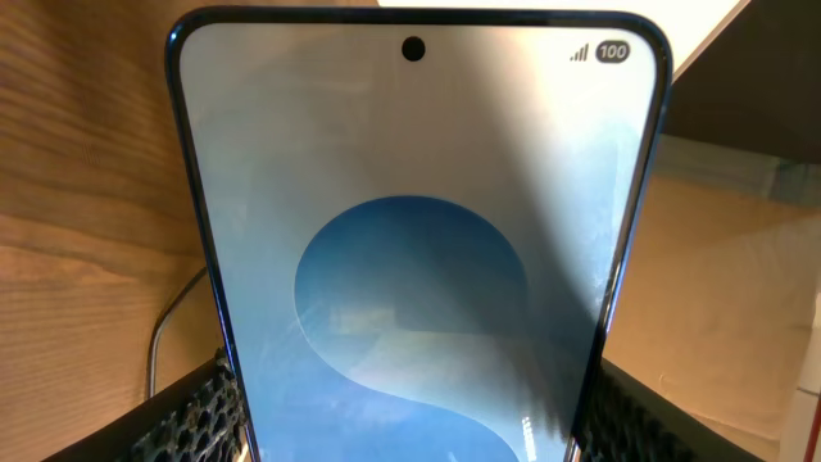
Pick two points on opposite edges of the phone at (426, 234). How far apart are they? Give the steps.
Actual size ≈ 7.8 cm
Edges: (202, 234), (630, 234)
Apparent size = 630 − 202 = 428 px
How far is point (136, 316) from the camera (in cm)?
28.3
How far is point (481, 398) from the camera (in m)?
0.090
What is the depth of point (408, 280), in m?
0.079
